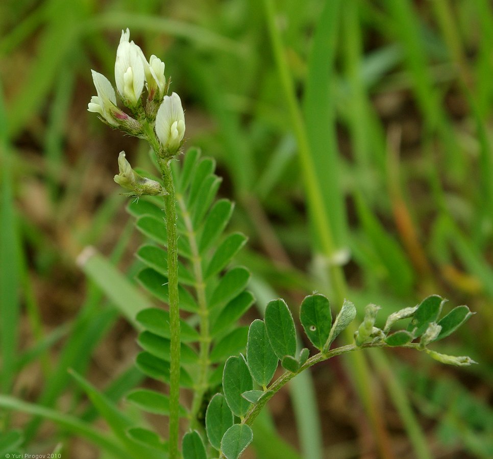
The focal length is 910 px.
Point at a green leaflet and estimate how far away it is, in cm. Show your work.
Pixel: (260, 354)
Edge pixels: (255, 320), (265, 386)
Apparent size = sqrt((265 - 255)^2 + (386 - 320)^2) = 67 px
True size: about 1.2 cm
Depth = focal length * true size / apparent size = 910 * 1.2 / 67 = 16.3 cm
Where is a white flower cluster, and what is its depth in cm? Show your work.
Pixel: (132, 97)
Edge pixels: (117, 49), (178, 149)
Apparent size = sqrt((178 - 117)^2 + (149 - 49)^2) = 117 px
True size: about 2.0 cm
Depth = focal length * true size / apparent size = 910 * 2.0 / 117 = 15.6 cm
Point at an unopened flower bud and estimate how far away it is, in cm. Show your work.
Pixel: (129, 70)
Edge pixels: (127, 28), (132, 107)
Apparent size = sqrt((132 - 127)^2 + (107 - 28)^2) = 79 px
True size: about 1.3 cm
Depth = focal length * true size / apparent size = 910 * 1.3 / 79 = 15.0 cm
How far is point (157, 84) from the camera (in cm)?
15.4
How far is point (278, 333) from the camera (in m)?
0.167
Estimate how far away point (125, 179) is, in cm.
14.8
